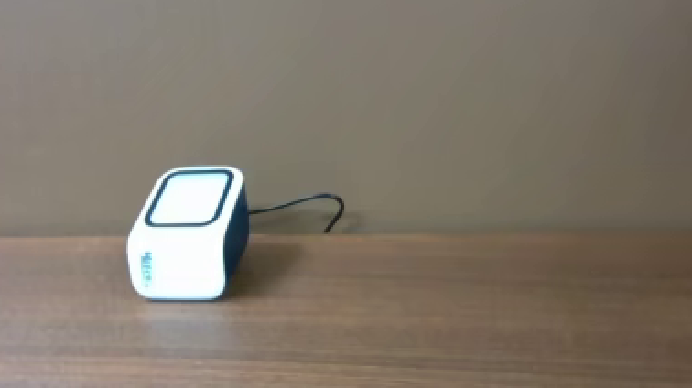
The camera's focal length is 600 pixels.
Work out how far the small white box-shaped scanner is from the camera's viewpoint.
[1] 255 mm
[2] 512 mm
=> 2
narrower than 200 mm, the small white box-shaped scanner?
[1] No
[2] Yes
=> 2
